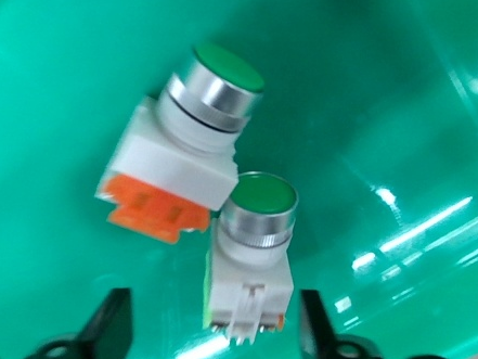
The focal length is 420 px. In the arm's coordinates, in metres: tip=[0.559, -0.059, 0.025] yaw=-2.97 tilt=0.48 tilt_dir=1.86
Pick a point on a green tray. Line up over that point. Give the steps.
Green tray: pixel (22, 26)
Going straight down, the gripper lands at: (215, 308)
Error right in the picture ~ -0.055 m
Error up in the picture ~ 0.104 m
Picture right, in the arm's axes = (cos(yaw), sin(yaw)) = (cos(-2.97), sin(-2.97)) = (-0.985, -0.171)
Picture up, in the arm's axes = (-sin(yaw), cos(yaw)) = (0.171, -0.985)
Move = error right * picture right + error up * picture up = -0.055 * (-0.985, -0.171) + 0.104 * (0.171, -0.985) = (0.072, -0.093) m
Goal = tip + move = (0.559, -0.059) + (0.072, -0.093) = (0.631, -0.152) m
Distance to move = sqrt(0.072**2 + (-0.093)**2) = 0.118 m
Lined up already (within 0.02 m)? 0.118 >= 0.02, so no
